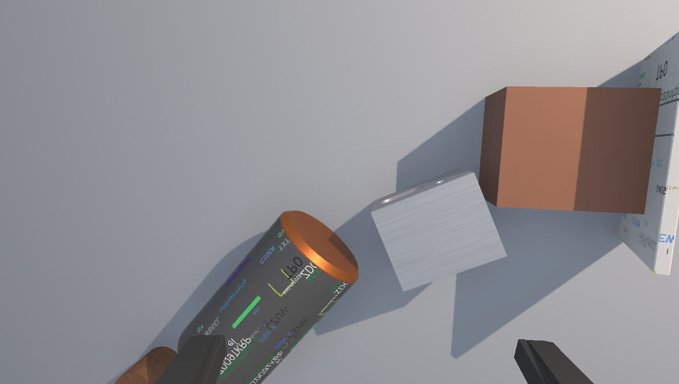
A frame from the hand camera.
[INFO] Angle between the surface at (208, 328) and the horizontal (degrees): 36
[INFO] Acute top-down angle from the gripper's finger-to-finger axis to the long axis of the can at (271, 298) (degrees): 50
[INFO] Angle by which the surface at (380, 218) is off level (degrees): 0
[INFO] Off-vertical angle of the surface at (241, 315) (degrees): 75
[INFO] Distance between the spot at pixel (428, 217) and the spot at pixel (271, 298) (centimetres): 10.5
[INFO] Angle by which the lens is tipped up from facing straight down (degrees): 11
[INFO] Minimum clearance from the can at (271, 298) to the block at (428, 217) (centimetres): 2.4
